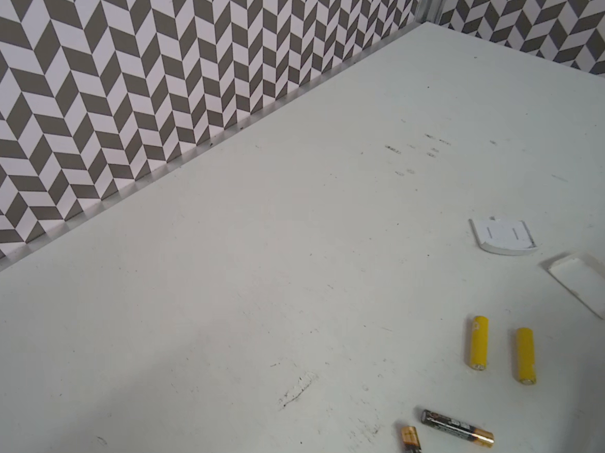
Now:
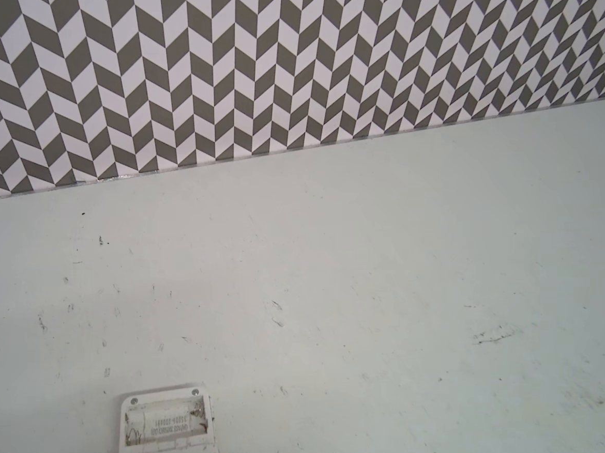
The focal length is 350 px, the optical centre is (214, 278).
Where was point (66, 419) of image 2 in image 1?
out of view
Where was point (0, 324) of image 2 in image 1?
out of view
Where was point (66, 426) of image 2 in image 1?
out of view
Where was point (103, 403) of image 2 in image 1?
out of view
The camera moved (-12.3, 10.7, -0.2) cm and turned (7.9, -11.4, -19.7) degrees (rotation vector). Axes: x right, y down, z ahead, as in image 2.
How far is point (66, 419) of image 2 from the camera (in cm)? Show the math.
In image 1: out of view, so can't triangulate
Depth: about 21.3 cm
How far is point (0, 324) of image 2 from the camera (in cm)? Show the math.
In image 1: out of view, so can't triangulate
Depth: about 26.2 cm
